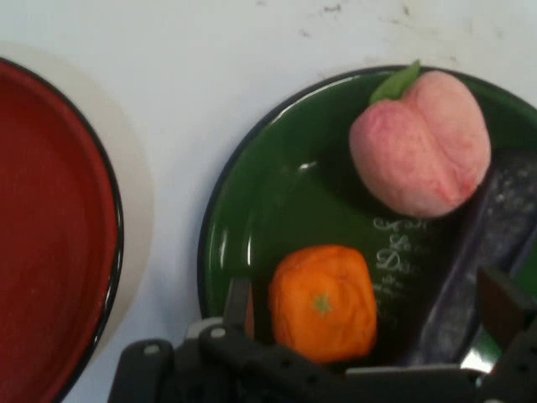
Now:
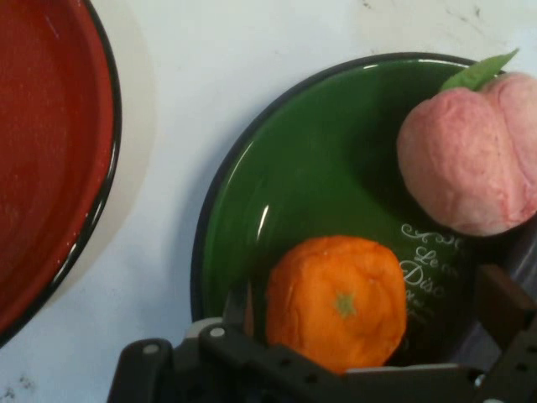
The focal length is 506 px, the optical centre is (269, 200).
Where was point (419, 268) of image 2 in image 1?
[395, 253]
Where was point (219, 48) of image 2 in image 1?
[189, 107]
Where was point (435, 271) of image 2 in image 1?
[409, 254]
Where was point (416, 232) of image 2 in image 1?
[387, 223]
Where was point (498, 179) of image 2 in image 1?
[428, 171]
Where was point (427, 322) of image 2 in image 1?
[410, 298]
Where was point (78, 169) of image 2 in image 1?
[96, 240]
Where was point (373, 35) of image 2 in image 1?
[317, 60]
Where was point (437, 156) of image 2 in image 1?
[374, 164]
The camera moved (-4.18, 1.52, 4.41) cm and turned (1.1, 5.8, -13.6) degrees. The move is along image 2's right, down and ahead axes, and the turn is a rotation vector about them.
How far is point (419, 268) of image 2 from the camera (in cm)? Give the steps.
Match in image 1: (395, 253)
Lens distortion: small
Corrected for the turn = (395, 253) rotated by (-1.1, -5.8, 13.6) degrees = (326, 283)
Disparity in x = 326 - 419 = -93 px
Pixels from centre = 326 - 269 = 57 px
Depth = (focal length · move right - pixels from centre · move ahead) / disparity = (506 · (-4.18) - 57 · 4.41) / (-93) = (-2115.08 - 251.37) / (-93) = -2366.45 / (-93) = 25.4 cm
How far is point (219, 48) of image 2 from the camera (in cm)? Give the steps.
Match in image 1: (189, 107)
Lens distortion: small
Corrected for the turn = (189, 107) rotated by (-1.1, -5.8, 13.6) degrees = (160, 93)
Disparity in x = 160 - 219 = -59 px
Pixels from centre = 160 - 269 = -109 px
Depth = (focal length · move right - pixels from centre · move ahead) / disparity = (506 · (-4.18) - (-109) · 4.41) / (-59) = (-2115.08 - (-480.69)) / (-59) = -1634.39 / (-59) = 27.7 cm
